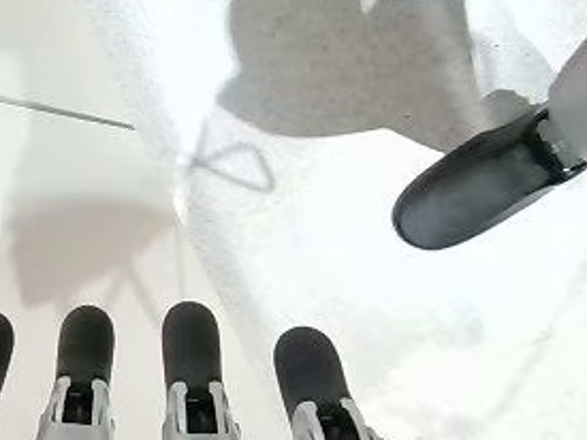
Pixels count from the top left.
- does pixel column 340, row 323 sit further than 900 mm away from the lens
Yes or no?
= no
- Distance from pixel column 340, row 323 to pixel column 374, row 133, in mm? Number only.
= 159
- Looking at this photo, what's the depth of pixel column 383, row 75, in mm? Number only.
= 577
